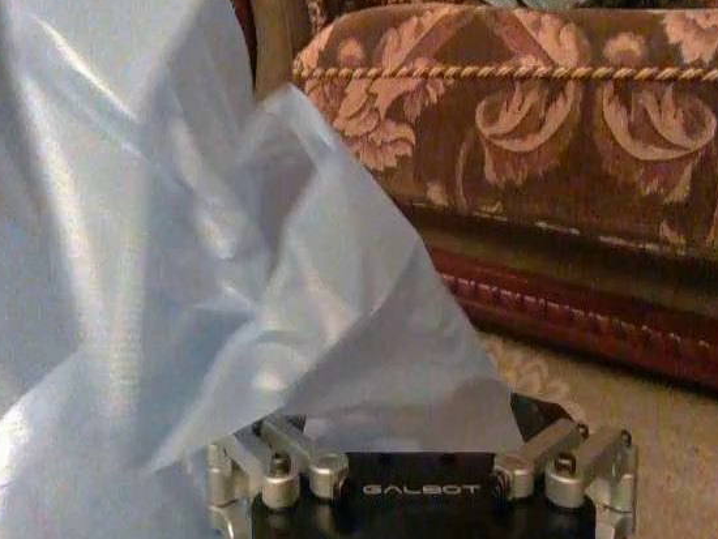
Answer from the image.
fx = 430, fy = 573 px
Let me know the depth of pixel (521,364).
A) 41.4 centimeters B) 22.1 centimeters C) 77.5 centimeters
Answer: C
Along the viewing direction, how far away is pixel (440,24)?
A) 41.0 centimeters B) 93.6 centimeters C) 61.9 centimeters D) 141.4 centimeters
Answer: C
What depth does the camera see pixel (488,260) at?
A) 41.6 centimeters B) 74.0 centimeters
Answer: B
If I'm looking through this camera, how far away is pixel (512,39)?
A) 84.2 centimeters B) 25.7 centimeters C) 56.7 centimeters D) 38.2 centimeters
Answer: C
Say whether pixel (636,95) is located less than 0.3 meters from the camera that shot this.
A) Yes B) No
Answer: B
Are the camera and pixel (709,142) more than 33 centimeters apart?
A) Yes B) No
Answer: A
